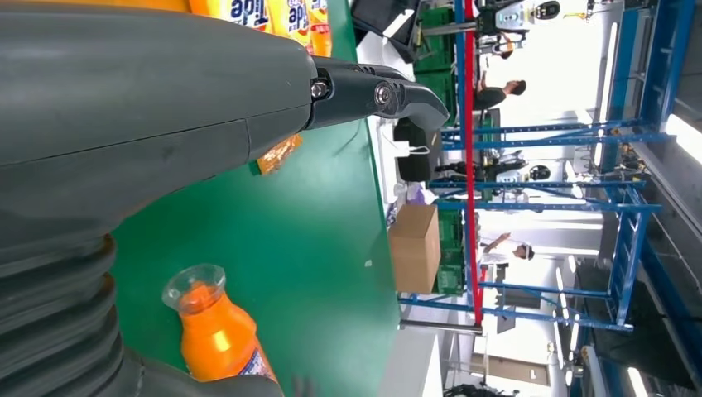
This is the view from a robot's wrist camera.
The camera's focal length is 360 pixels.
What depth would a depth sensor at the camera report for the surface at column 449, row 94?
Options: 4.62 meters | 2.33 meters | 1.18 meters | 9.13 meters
2.33 meters
